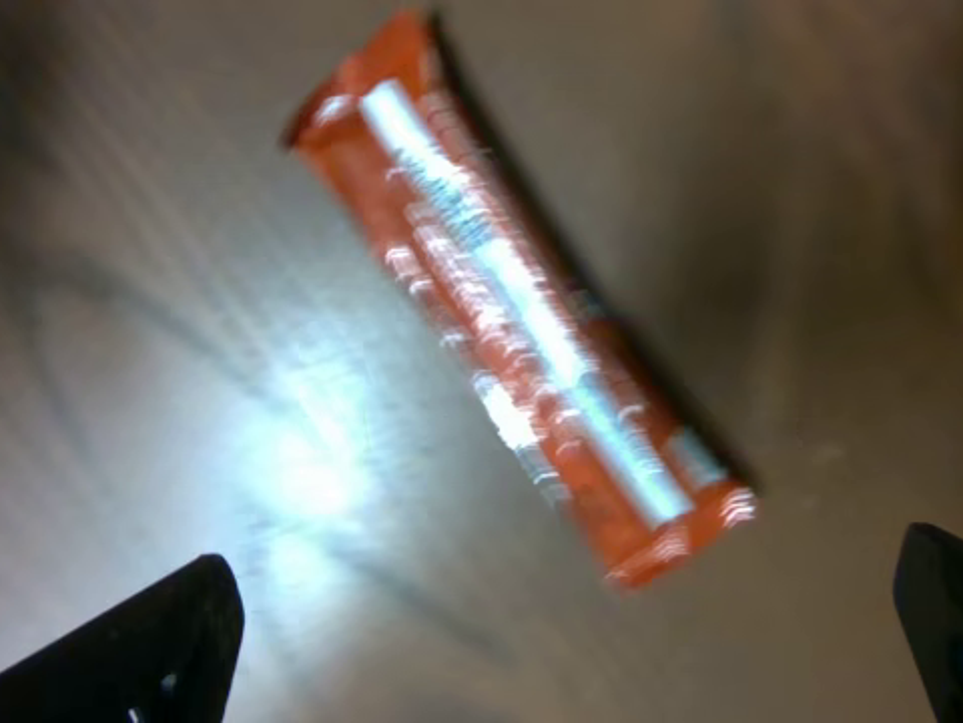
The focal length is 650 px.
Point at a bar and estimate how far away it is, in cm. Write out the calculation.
Position in the image: (514, 302)
Endpoints: (348, 60), (687, 557)
Size in the image = sqrt((687 - 348)**2 + (557 - 60)**2) = 602 px
Real size ~ 17.9 cm
Depth = focal length * real size / size in the image = 650 * 17.9 / 602 = 19.3 cm
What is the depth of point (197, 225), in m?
0.20
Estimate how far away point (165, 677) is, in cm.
7.9
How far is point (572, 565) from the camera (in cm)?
21.7
